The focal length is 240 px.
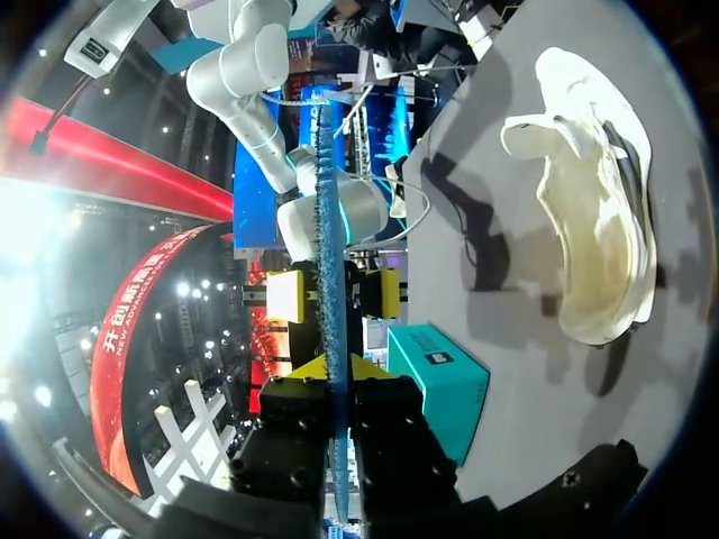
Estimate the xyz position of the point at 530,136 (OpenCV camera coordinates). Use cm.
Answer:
(12.2, -9.1, 10.9)

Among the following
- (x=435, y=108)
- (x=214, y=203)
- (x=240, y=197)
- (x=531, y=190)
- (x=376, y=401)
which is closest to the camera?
(x=376, y=401)

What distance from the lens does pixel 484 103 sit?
0.315 metres

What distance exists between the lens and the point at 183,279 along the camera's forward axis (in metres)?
4.477

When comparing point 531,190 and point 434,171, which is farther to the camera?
point 434,171

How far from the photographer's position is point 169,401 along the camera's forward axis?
11.459ft

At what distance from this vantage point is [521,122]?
3.78 inches

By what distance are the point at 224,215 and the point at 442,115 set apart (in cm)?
548.8

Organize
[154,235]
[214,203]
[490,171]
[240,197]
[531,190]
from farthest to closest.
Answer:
[214,203], [154,235], [240,197], [490,171], [531,190]

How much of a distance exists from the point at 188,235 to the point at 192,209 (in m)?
0.642

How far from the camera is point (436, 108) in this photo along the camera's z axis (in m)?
1.834

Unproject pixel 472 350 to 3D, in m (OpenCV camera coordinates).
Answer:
(0.264, 0.180, 0.452)

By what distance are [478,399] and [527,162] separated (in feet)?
1.428

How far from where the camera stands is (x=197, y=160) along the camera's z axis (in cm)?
441.5

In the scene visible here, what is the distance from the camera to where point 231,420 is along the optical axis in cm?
534.3

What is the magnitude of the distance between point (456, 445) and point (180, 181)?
5238 mm

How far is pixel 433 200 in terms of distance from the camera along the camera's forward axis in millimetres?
660

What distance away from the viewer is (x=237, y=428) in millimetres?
5328

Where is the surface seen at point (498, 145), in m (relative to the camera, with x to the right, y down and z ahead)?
(0.256, -0.216, 0.317)

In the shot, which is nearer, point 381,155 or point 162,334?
point 381,155

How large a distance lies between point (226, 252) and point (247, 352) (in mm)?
3045

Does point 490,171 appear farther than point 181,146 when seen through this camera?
No

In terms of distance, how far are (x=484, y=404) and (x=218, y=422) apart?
710.6 centimetres
